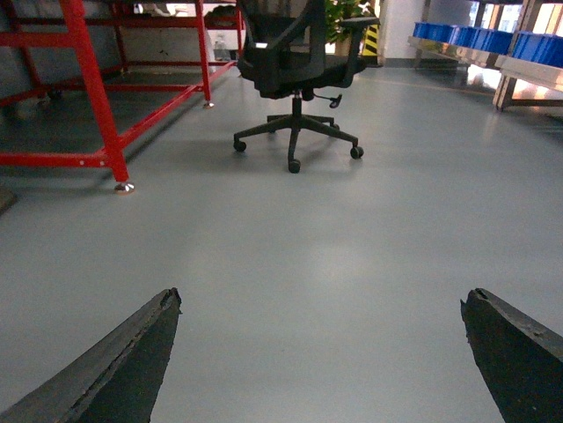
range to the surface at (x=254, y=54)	1.45 metres
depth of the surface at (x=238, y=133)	1.78 metres
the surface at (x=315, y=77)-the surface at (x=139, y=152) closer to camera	The surface at (x=315, y=77)
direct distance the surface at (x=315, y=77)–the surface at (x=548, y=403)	1.51 metres
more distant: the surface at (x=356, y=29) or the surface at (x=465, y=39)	The surface at (x=465, y=39)
